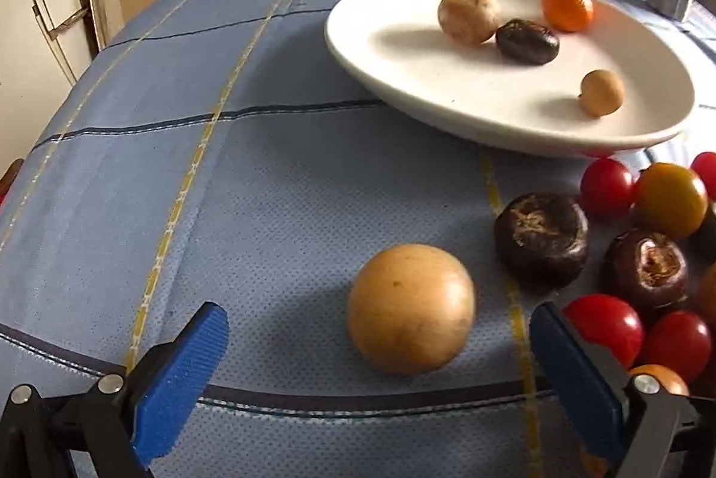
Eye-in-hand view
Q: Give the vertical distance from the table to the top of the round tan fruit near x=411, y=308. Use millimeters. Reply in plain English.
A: The top of the round tan fruit near x=411, y=308 is 31 millimetres above the table.
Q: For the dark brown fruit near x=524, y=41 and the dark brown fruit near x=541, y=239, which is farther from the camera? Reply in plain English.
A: Between the dark brown fruit near x=524, y=41 and the dark brown fruit near x=541, y=239, the greater distance from the camera belongs to the dark brown fruit near x=524, y=41.
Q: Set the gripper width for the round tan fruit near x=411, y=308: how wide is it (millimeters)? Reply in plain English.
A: The round tan fruit near x=411, y=308 is approximately 40 millimetres in width.
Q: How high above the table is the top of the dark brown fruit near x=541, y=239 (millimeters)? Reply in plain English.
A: The top of the dark brown fruit near x=541, y=239 is 24 millimetres above the table.
